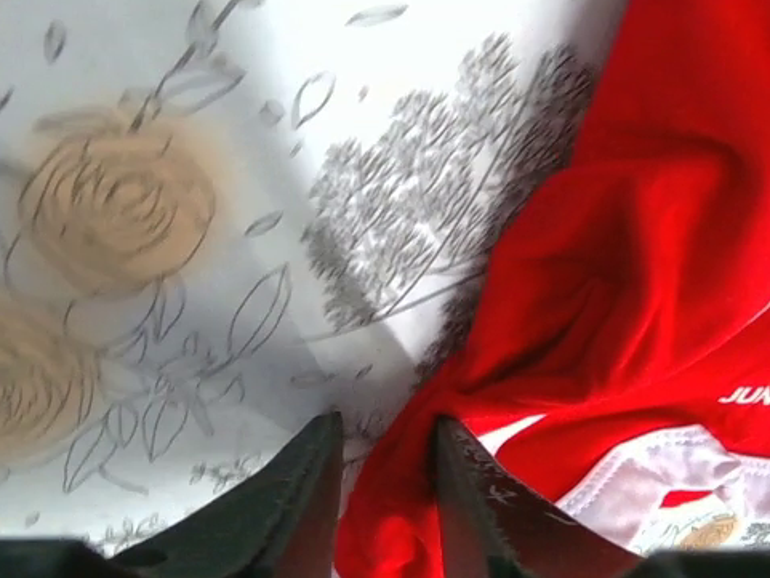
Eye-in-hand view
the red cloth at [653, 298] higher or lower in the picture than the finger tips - higher
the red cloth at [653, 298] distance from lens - 12.5 cm
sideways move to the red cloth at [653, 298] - right: 4.9 cm
